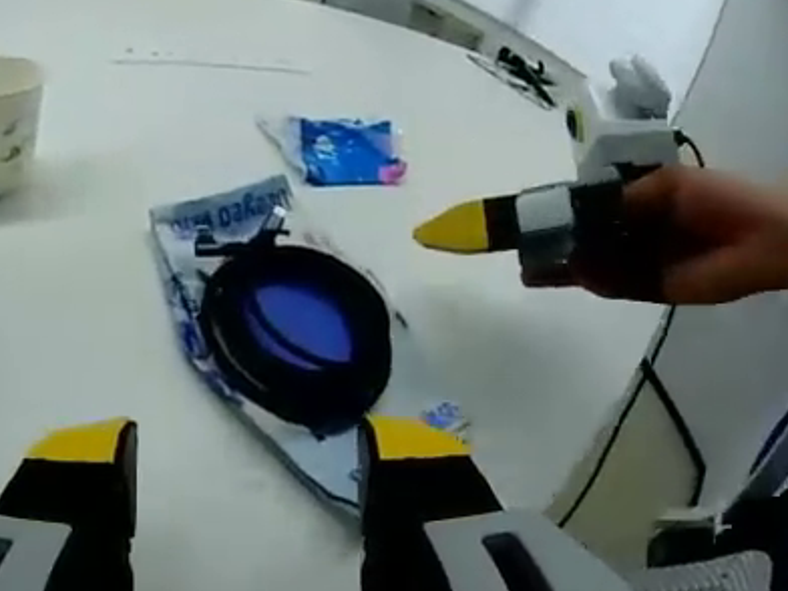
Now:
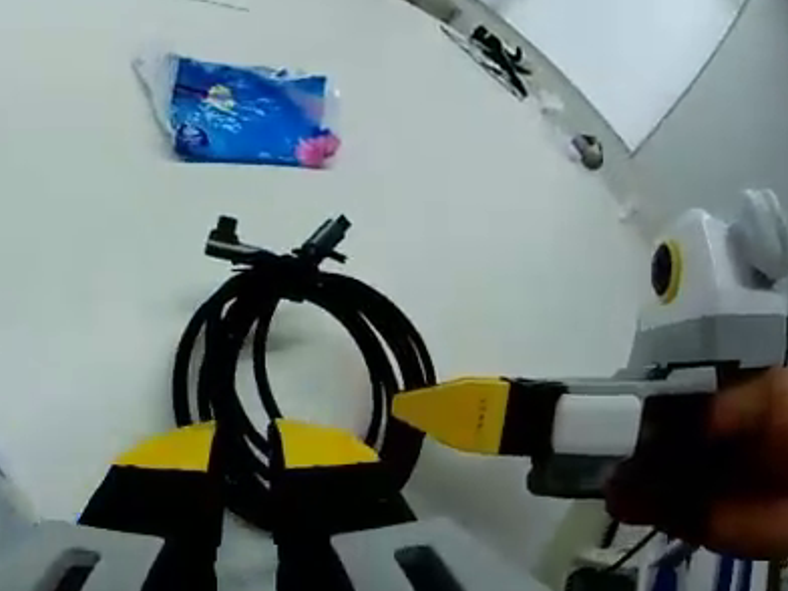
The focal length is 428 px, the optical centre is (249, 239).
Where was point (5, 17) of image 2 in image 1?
[151, 94]
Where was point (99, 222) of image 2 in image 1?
hidden
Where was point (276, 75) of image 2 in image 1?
[354, 124]
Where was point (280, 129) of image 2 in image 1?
[365, 161]
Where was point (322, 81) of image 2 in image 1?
[388, 124]
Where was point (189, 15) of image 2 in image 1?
[278, 84]
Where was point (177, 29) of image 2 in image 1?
[275, 96]
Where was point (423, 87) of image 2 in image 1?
[460, 115]
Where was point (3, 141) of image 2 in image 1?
[197, 179]
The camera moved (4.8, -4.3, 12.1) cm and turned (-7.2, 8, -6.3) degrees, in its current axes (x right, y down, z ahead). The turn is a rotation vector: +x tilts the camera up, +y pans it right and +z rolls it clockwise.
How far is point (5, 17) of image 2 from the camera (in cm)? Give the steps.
Same point in image 1: (151, 94)
Lens distortion: too large to triangulate
Depth: about 25.3 cm
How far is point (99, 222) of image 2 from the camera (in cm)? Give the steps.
Same point in image 1: hidden, so can't triangulate
Depth: about 18.7 cm
